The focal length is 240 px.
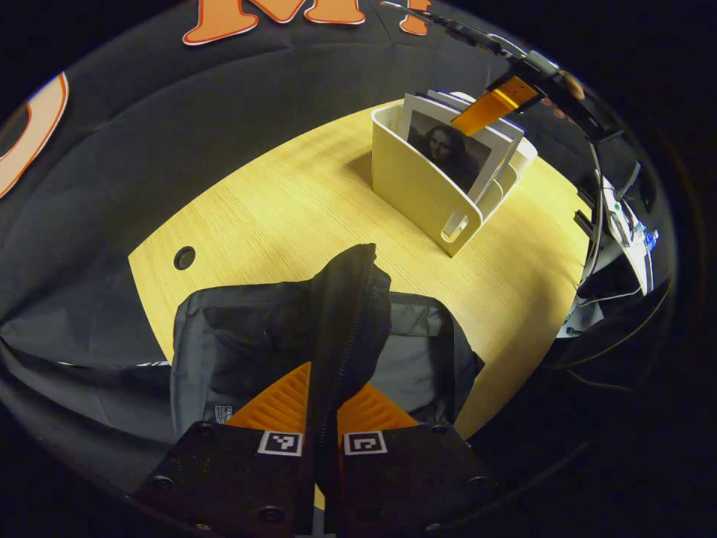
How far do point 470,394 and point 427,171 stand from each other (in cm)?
39.9

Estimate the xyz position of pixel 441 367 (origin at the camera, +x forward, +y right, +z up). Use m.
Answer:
(0.322, 0.132, -0.165)

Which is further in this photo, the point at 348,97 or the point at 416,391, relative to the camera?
the point at 348,97

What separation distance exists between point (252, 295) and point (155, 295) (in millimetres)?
252

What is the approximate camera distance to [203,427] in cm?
5.4

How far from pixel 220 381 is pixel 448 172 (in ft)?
1.567

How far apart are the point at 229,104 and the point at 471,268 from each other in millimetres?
566

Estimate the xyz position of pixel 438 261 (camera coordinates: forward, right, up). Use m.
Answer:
(0.409, 0.142, 0.016)

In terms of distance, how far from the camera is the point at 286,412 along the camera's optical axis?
0.270ft

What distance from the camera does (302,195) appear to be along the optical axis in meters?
0.453

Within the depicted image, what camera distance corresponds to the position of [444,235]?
410mm

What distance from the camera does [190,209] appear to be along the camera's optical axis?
434 millimetres

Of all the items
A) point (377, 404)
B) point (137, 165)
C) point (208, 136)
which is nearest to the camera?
point (377, 404)

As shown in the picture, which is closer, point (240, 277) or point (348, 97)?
point (240, 277)

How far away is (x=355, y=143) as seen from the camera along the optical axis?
1.718 ft

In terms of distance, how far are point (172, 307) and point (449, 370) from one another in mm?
501

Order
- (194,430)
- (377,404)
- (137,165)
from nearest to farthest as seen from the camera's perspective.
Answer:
1. (194,430)
2. (377,404)
3. (137,165)

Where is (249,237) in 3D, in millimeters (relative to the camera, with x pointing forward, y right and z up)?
(412, -202, 68)

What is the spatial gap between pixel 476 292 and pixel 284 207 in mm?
405

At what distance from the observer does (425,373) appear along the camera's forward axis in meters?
0.320

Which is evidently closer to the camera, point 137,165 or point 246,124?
point 137,165

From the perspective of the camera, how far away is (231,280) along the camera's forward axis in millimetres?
377

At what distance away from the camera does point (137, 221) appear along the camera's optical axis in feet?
1.109
